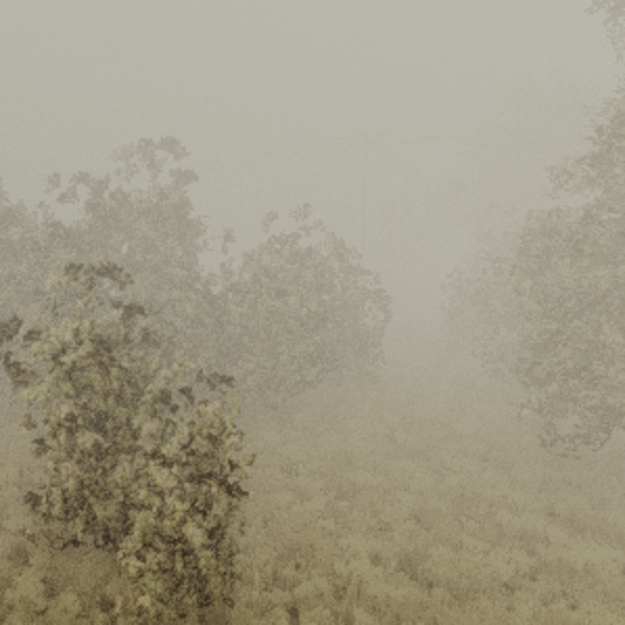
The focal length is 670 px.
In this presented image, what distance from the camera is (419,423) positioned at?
62.5ft

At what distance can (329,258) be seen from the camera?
1999 centimetres

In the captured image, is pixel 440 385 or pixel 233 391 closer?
pixel 233 391

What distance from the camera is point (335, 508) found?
12.7 meters

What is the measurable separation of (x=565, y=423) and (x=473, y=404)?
7.52ft

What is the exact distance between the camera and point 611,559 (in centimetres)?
1071

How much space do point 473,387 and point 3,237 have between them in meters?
15.3

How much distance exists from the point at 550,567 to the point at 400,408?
969cm

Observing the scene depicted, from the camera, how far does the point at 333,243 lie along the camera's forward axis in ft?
61.0

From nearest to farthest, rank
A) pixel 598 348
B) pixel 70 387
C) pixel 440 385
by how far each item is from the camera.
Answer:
pixel 70 387 < pixel 598 348 < pixel 440 385

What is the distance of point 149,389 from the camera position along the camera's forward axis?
8.67m

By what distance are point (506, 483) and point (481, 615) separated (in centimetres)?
494

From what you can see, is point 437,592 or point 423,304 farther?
point 423,304

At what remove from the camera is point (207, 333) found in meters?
17.0

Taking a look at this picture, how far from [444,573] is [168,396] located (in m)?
4.57

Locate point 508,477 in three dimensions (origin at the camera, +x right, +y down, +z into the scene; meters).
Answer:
(3.51, 3.09, 13.66)

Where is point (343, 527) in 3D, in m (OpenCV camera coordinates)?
(0.42, 3.63, 11.71)

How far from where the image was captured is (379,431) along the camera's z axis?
17.0 meters

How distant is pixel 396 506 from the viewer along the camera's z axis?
39.0 ft

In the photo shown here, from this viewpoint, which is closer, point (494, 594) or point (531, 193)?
point (494, 594)

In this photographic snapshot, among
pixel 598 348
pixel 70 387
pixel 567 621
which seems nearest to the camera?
pixel 70 387

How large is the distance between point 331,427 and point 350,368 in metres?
5.83
